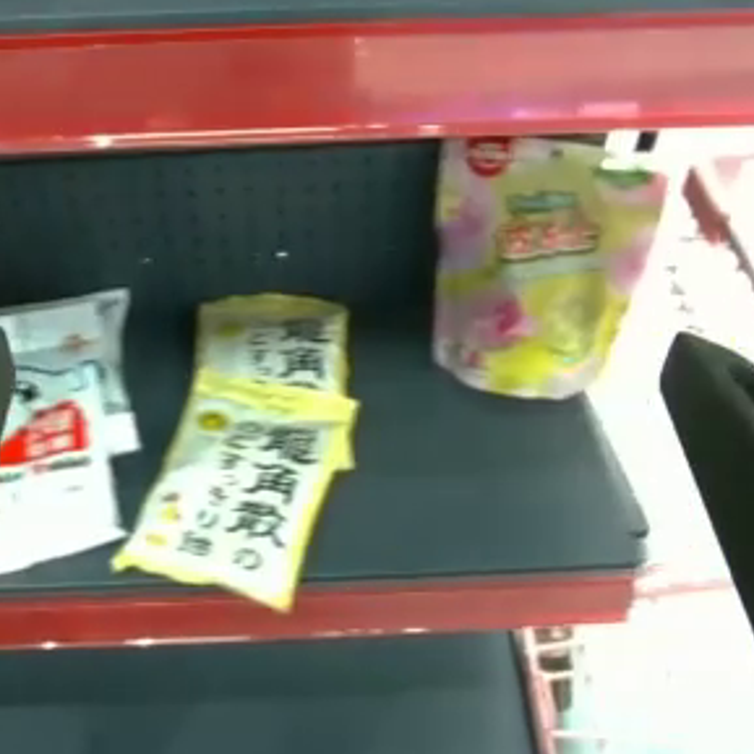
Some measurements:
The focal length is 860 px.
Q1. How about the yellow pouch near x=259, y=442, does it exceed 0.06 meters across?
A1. Yes

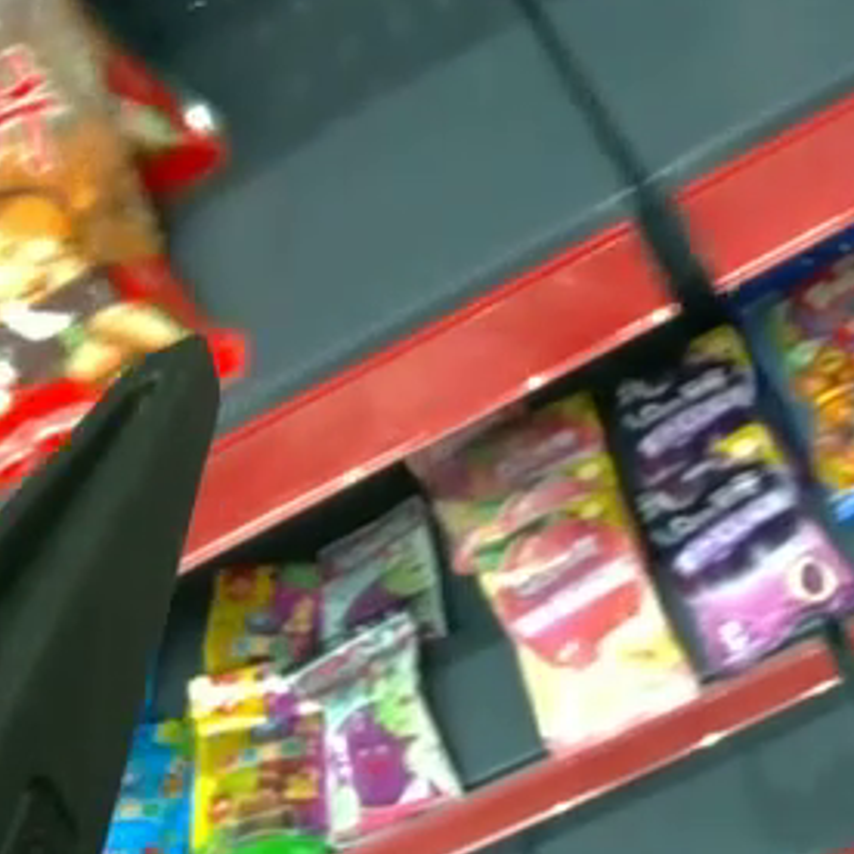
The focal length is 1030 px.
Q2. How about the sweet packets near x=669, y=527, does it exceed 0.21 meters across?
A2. No

